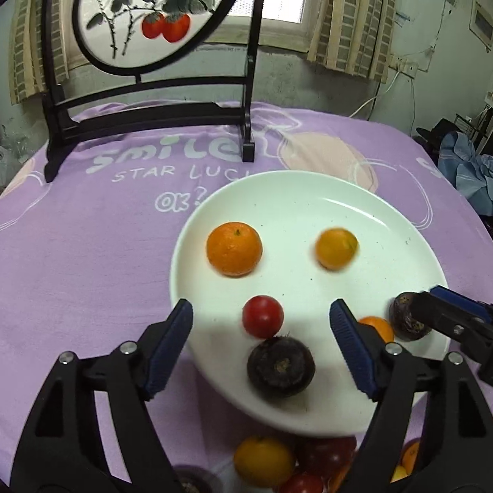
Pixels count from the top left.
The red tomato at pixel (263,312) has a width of 2.7 cm.
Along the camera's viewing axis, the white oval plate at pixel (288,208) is 24.6 cm out.
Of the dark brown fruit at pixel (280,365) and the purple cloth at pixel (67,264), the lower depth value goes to the dark brown fruit.
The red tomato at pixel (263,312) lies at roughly 14.3 cm from the camera.
